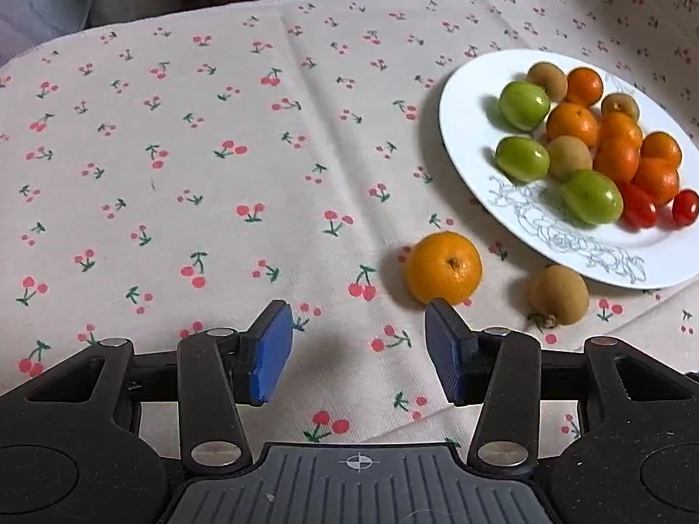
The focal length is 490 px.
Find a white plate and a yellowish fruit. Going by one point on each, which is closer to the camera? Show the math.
White plate: at (660, 256), depth: about 23.7 cm
Yellowish fruit: at (445, 265), depth: about 20.3 cm
Depths: 20.3 < 23.7
Closer: yellowish fruit
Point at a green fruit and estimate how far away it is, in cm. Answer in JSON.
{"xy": [590, 194], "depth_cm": 24.3}
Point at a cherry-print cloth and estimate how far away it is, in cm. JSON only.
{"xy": [157, 179], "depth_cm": 24.4}
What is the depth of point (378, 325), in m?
0.207
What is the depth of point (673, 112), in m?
0.359
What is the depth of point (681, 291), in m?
0.233
